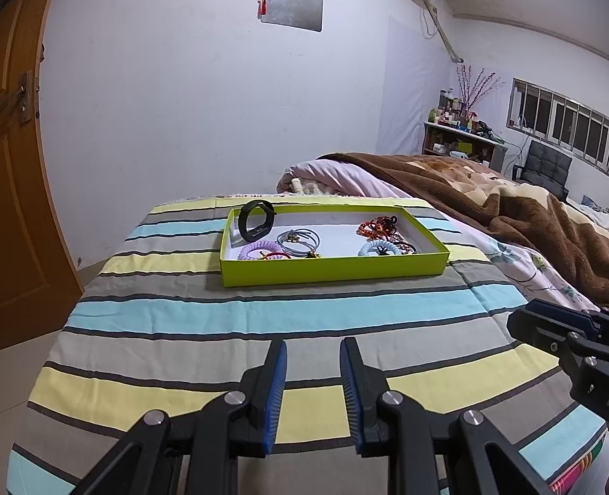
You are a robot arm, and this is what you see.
How far is pixel (x=227, y=272) from me, looking through this camera? Tell me briefly.
=> 0.9 ft.
If I'm looking through this camera, how far away is pixel (x=259, y=101)? Tell me briefly.
=> Around 4.2 ft.
Quick one: how much further out is pixel (x=374, y=113) than pixel (x=359, y=379)? Tell me briefly.
=> Looks like 5.5 ft.
What's the range from the camera to pixel (x=381, y=83)? Tell me briefly.
=> Its depth is about 5.5 ft.
Let me know the depth of pixel (x=233, y=171). Tell me briefly.
=> Roughly 4.5 ft.
Find the depth of pixel (x=218, y=328). Tell me briefly.
=> Looks like 0.8 ft.
Pixel (x=374, y=113) from pixel (x=233, y=171), distance? Tell me briefly.
=> The distance is about 3.7 ft.
